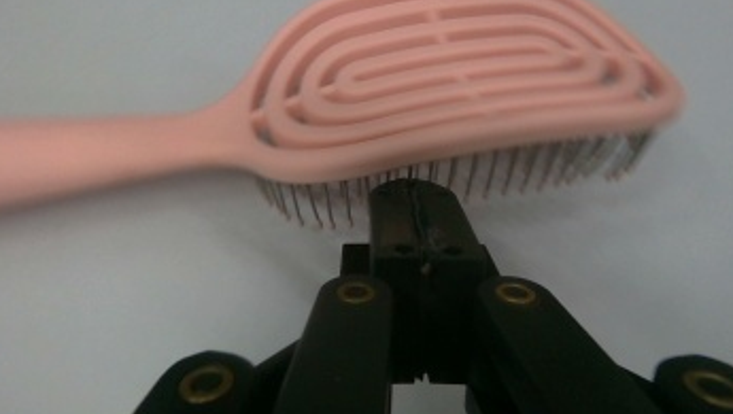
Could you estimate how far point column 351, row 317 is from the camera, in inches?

2.7 inches

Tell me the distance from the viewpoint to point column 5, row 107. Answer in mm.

153 millimetres

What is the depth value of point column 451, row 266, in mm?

78 millimetres

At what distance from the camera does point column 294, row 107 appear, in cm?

10.7 centimetres

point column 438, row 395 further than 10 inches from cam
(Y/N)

N

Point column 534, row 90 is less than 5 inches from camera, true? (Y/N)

Y

